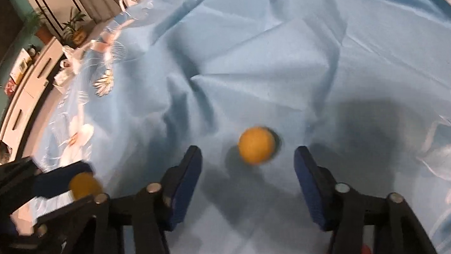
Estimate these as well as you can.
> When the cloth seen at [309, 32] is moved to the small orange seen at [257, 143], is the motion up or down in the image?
Down.
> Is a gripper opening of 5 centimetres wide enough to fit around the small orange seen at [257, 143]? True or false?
True.
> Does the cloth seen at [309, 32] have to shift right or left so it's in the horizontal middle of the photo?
Left.
